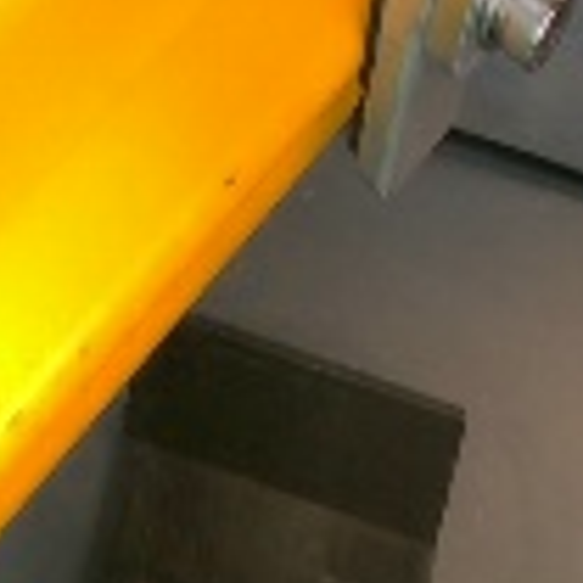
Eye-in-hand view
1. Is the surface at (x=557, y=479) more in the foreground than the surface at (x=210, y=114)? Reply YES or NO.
NO
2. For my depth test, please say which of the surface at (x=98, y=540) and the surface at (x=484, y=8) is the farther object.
surface at (x=98, y=540)
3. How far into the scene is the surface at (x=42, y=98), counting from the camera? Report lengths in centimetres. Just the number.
11.6
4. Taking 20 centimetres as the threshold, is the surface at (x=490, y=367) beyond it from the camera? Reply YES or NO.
YES
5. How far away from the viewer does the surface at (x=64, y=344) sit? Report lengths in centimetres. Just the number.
11.1
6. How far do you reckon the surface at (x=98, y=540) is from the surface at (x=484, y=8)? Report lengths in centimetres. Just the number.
24.0
